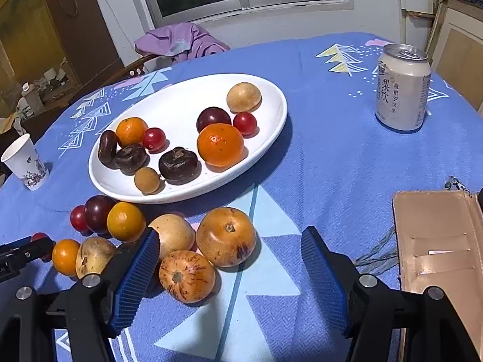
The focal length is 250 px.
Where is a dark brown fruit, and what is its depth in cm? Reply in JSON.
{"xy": [178, 164], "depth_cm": 24.3}
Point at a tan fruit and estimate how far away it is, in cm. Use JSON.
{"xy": [226, 236], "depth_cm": 17.0}
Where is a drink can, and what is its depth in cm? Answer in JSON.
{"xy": [404, 68], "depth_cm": 19.6}
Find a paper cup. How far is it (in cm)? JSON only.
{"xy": [21, 159], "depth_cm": 30.8}
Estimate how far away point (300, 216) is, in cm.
20.2
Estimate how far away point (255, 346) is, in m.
0.133
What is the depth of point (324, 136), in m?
0.269
